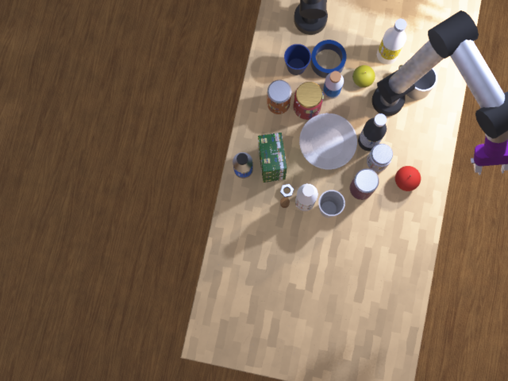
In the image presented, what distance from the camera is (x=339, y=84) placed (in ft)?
7.13

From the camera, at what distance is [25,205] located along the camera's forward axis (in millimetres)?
3076

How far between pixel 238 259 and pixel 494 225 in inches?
50.67

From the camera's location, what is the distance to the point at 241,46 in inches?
125.16

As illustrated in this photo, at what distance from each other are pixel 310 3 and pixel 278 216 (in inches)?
23.09

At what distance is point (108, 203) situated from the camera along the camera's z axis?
3.07 meters

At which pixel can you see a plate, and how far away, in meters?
(328,141), 2.245 meters

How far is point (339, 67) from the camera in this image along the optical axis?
2237 mm

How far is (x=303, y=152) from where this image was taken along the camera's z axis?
222.2 cm

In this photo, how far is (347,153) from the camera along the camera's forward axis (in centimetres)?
222.8

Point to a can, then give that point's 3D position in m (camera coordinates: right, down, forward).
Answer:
[364, 184], at (0.294, -0.016, 2.102)

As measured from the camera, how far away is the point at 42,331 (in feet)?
9.81

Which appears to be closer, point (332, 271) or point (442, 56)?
point (442, 56)

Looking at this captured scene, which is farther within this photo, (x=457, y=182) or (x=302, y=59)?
(x=457, y=182)

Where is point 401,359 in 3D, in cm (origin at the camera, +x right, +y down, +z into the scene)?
(39.8, 45.6, 214.2)

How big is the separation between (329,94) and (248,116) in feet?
0.78

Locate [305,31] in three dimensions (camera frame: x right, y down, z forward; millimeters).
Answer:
(149, -457, 2280)

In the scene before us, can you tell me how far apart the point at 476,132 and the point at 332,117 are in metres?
1.08
